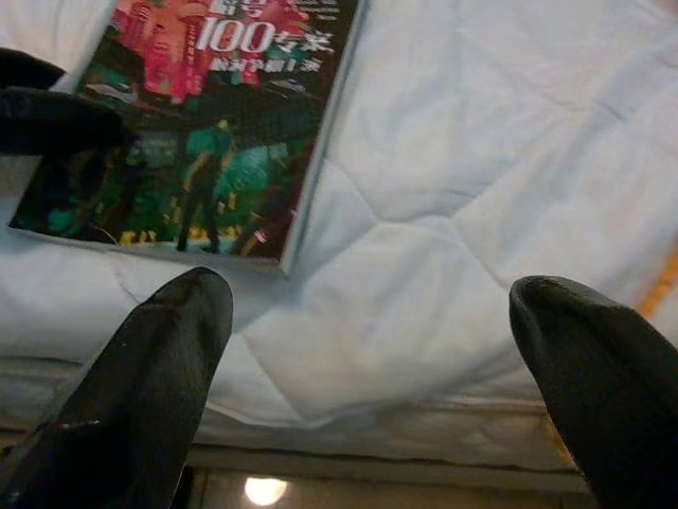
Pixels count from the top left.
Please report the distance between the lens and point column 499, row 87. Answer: 22.7 centimeters
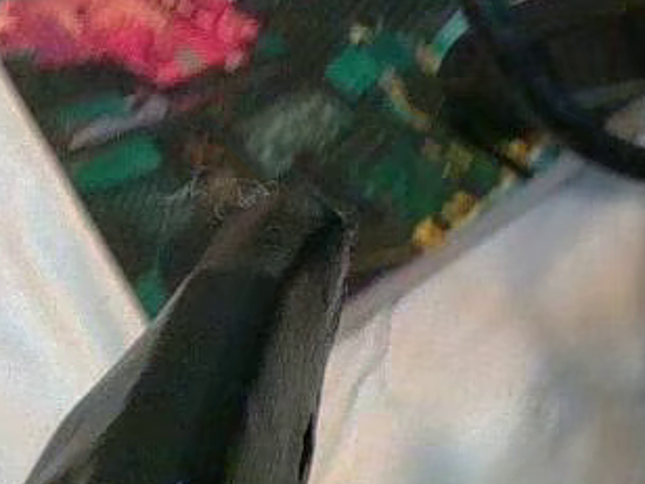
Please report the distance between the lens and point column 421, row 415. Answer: 20.5 centimeters
